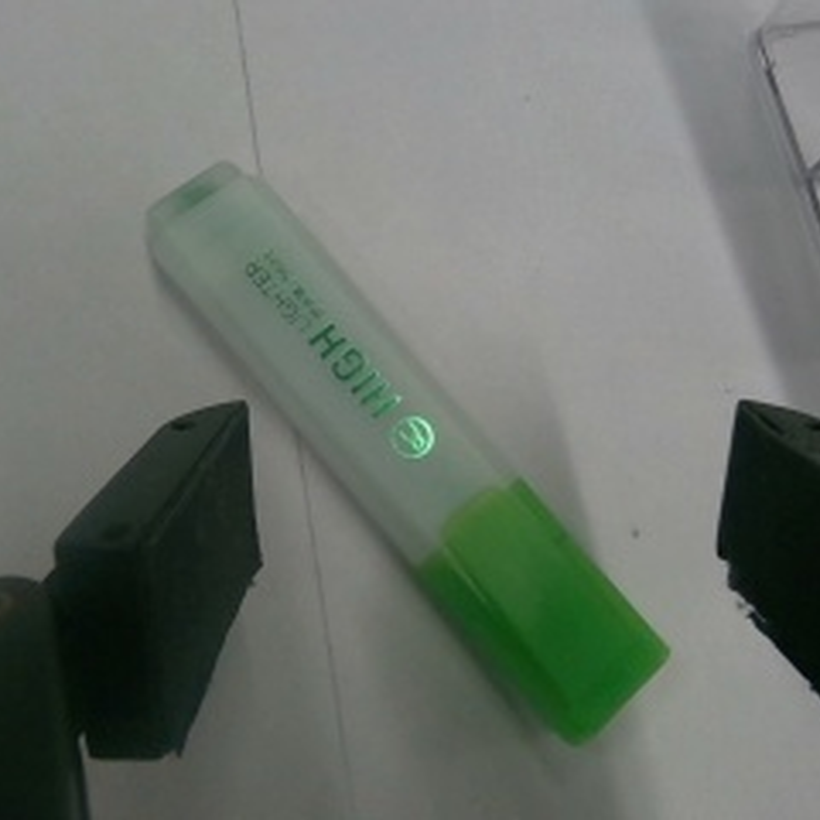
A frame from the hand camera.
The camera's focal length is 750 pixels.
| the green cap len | 41 mm. |
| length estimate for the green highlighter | 119 mm. |
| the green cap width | 24 mm. |
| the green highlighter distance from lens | 121 mm. |
